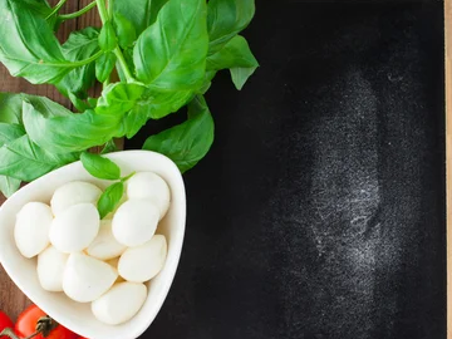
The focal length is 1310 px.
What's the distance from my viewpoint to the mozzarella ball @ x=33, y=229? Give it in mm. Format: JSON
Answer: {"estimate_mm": 648}
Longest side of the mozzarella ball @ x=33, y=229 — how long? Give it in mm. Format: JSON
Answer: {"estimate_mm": 27}
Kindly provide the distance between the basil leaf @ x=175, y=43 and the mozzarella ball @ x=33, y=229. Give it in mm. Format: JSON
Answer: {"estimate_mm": 121}
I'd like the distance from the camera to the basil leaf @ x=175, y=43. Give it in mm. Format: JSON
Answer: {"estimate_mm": 604}
